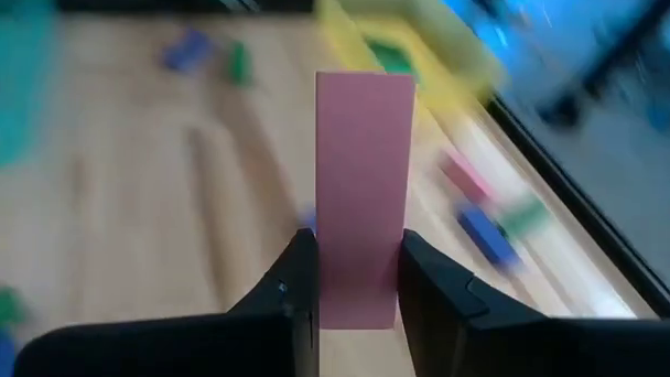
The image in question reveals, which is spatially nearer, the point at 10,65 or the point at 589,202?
the point at 10,65

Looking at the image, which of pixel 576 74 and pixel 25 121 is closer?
pixel 25 121

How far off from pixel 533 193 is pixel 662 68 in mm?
3445

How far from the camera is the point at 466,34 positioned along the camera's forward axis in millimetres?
525

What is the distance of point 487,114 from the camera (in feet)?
1.672

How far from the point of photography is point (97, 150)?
34.1 cm

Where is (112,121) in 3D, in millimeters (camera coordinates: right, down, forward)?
(-227, -68, 365)

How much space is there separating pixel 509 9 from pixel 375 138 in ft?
13.013

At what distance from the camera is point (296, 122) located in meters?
0.419

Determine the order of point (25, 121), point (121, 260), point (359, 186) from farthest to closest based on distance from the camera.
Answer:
point (25, 121) → point (121, 260) → point (359, 186)

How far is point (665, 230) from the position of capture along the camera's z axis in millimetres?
1912

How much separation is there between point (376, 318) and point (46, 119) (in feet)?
1.314

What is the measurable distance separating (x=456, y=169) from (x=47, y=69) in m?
0.464

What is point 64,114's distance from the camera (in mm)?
358

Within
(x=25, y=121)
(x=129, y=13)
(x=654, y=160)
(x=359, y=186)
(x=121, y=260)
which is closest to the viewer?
(x=359, y=186)

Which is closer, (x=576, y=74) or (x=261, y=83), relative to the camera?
(x=261, y=83)

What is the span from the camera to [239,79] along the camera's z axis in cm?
44.1

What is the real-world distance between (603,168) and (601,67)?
2.372ft

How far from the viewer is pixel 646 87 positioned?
2.754 metres

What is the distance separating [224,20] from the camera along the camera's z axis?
51.8 centimetres

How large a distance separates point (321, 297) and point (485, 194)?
35.2 cm

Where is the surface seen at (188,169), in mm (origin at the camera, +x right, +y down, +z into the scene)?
(-142, -19, 349)

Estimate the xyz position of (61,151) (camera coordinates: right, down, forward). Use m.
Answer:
(-0.254, -0.034, 0.332)
